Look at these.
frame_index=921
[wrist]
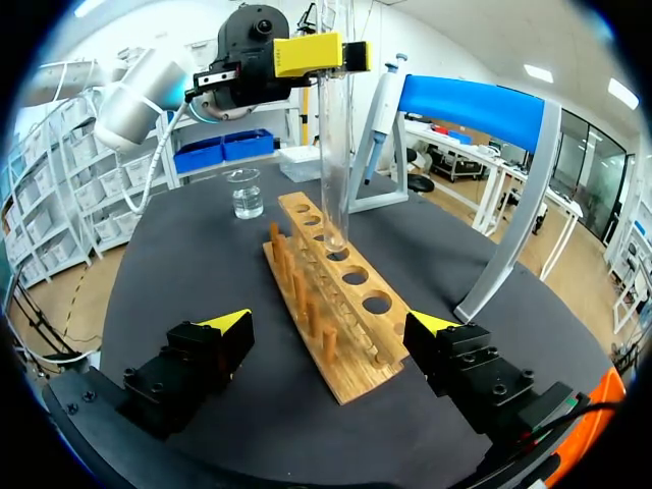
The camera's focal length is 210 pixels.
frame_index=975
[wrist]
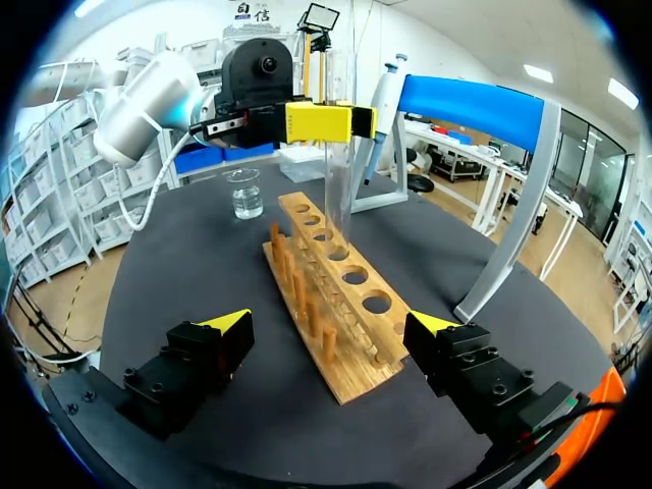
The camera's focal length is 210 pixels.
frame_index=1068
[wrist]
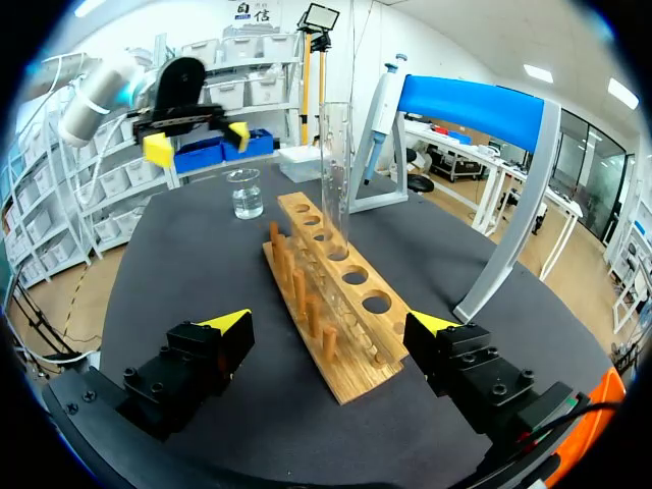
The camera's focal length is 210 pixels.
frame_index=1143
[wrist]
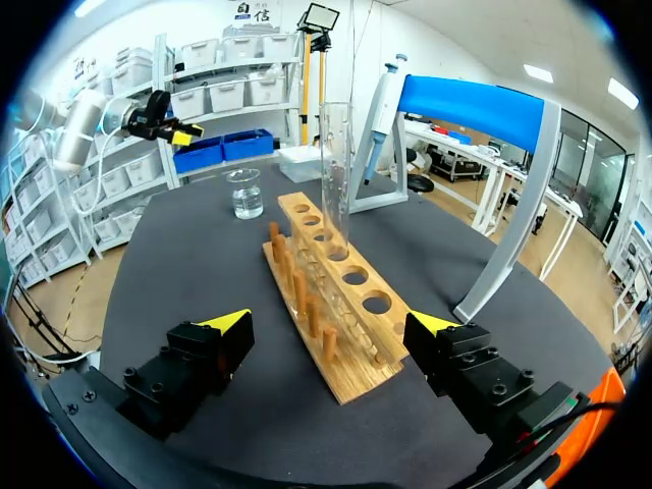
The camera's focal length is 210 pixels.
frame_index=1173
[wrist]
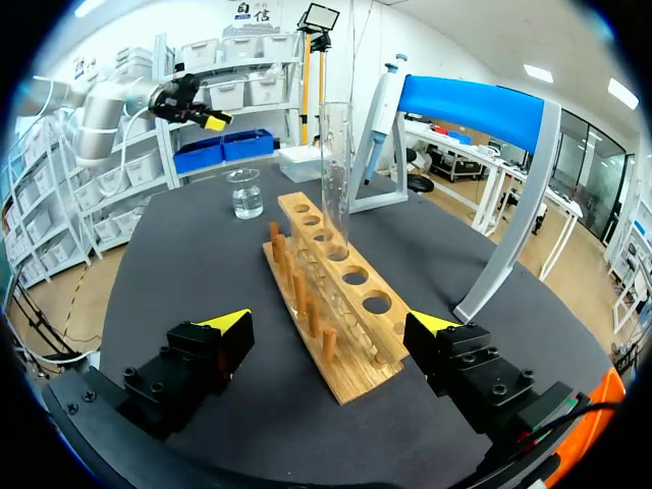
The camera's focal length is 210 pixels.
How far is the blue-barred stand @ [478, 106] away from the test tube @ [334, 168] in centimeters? Roughly 20.7 cm in a straight line.
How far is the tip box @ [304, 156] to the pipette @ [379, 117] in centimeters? About 28.3 cm apart.
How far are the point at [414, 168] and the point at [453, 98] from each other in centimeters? About 217.4 cm.
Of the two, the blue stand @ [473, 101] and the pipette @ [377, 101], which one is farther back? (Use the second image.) I think the pipette.
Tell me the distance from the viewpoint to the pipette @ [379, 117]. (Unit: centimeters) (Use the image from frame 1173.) The depth is 27.9 cm.
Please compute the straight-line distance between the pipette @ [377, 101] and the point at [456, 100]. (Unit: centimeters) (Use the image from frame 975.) 12.6 cm
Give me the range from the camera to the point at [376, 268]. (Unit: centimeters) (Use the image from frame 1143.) The point at [376, 268] sits about 29.7 cm away.
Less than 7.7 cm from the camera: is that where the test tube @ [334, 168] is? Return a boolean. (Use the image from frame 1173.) False
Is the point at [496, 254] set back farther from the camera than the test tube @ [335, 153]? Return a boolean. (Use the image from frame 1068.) True
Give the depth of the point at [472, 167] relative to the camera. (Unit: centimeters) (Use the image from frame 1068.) Somewhere near 283.7 cm.
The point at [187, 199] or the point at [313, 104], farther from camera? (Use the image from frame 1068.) That's the point at [313, 104].
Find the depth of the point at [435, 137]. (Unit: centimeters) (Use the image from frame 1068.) 160.0 cm, roughly.
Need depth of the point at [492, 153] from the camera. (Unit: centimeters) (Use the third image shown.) Looks like 124.3 cm.
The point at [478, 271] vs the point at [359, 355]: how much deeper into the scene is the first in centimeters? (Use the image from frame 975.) About 10.4 cm further away.
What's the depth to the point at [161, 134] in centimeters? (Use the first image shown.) Maybe 114.2 cm.
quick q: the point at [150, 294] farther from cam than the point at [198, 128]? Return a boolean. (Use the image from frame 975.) True
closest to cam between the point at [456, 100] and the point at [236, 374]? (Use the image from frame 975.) The point at [236, 374] is closer.
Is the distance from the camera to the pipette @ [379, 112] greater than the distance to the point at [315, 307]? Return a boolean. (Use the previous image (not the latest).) True
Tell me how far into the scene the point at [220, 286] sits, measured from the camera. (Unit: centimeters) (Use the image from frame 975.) Depth: 26.0 cm.
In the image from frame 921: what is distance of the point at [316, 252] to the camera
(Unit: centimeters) That's 19.3 cm.
